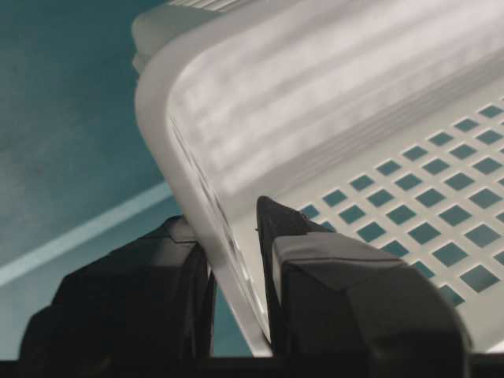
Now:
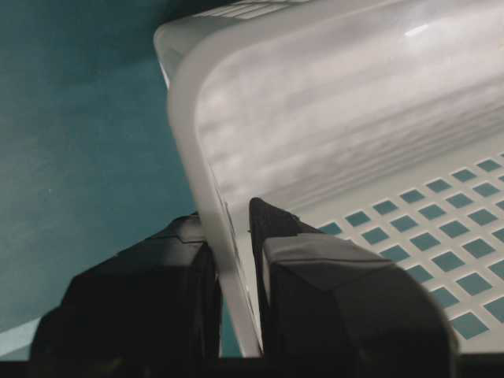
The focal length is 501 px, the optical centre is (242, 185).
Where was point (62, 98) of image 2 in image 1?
[83, 85]
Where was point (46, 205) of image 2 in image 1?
[81, 151]
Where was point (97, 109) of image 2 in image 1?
[103, 90]
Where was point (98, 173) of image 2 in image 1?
[109, 129]
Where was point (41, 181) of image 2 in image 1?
[76, 136]
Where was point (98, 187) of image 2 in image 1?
[110, 137]
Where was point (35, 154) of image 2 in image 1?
[71, 120]
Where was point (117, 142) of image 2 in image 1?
[118, 108]
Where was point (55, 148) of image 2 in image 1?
[82, 115]
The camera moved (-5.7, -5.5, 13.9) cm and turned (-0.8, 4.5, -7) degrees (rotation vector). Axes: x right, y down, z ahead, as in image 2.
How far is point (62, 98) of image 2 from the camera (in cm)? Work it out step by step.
In image 1: (83, 85)
Lens distortion: small
Corrected for the turn = (83, 85) rotated by (0.8, -4.5, 7) degrees = (52, 53)
Disparity in y = 53 - 98 = -45 px
Pixels from centre = 53 - 185 = -132 px
Depth = (focal length · move down - pixels from centre · move ahead) / disparity = (501 · (-5.5) - (-132) · 13.9) / (-45) = (-2755.5 - (-1834.8)) / (-45) = -920.7 / (-45) = 20.5 cm
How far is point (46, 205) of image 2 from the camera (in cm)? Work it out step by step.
In image 1: (81, 151)
Lens distortion: small
Corrected for the turn = (81, 151) rotated by (0.8, -4.5, 7) degrees = (42, 120)
Disparity in y = 120 - 205 = -85 px
Pixels from centre = 120 - 185 = -65 px
Depth = (focal length · move down - pixels from centre · move ahead) / disparity = (501 · (-5.5) - (-65) · 13.9) / (-85) = (-2755.5 - (-903.5)) / (-85) = -1852 / (-85) = 21.8 cm
